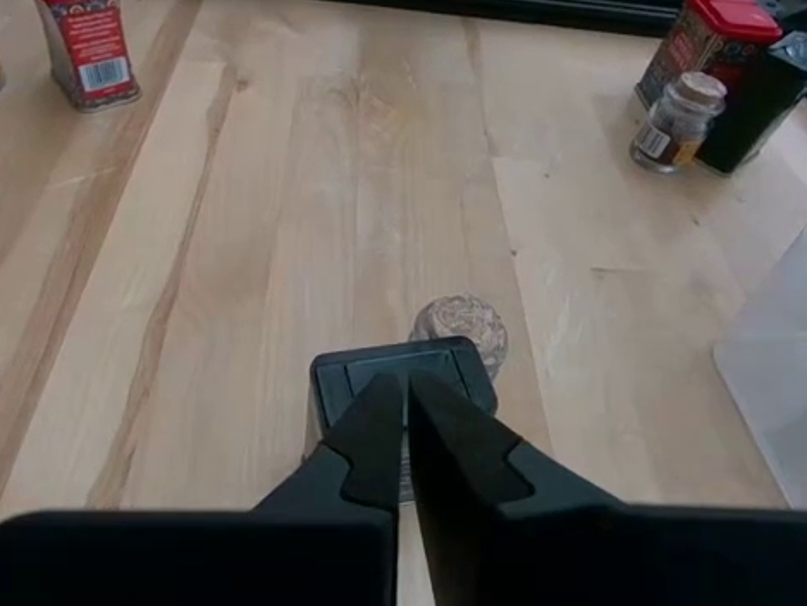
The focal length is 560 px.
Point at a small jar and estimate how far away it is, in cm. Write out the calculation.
Location: (673, 133)
Endpoints: (653, 107), (705, 138)
Size in pixels = √((705 - 653)² + (138 - 107)²) = 61 px
Physical size ≈ 4.1 cm
Distance from the camera = focal length · physical size / size in pixels = 560 · 4.1 / 61 = 37.6 cm
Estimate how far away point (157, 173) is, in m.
0.348
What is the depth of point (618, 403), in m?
0.277
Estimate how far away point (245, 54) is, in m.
0.445
